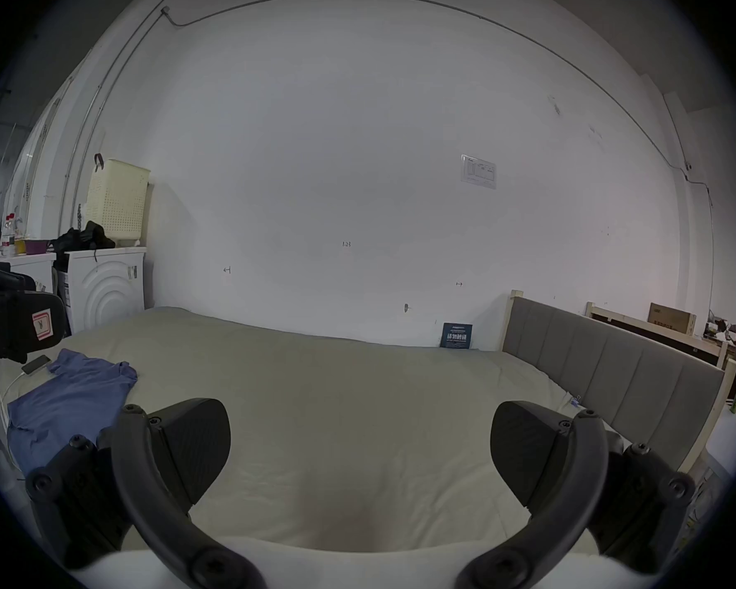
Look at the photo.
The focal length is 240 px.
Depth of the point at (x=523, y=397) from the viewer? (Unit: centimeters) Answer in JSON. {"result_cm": 65.4}
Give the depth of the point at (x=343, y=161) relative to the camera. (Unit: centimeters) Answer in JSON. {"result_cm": 107.9}
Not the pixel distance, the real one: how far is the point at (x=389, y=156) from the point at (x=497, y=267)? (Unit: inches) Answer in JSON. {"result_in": 33.4}
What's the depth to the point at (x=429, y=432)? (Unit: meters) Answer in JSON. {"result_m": 0.521}
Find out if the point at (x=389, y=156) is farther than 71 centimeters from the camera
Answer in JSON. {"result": true}
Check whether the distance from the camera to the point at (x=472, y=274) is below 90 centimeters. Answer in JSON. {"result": false}
